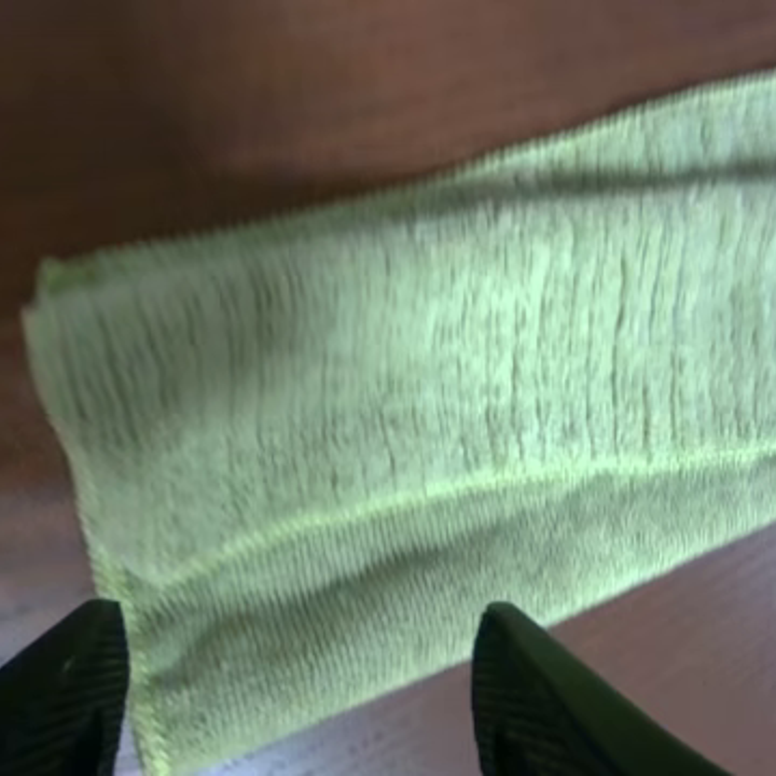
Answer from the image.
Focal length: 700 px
1. On which side, left or right, of the fingers is the cloth at column 440, row 397?
right
2. how much further does the gripper need to advance to be level with the cloth at column 440, row 397
8.1 cm
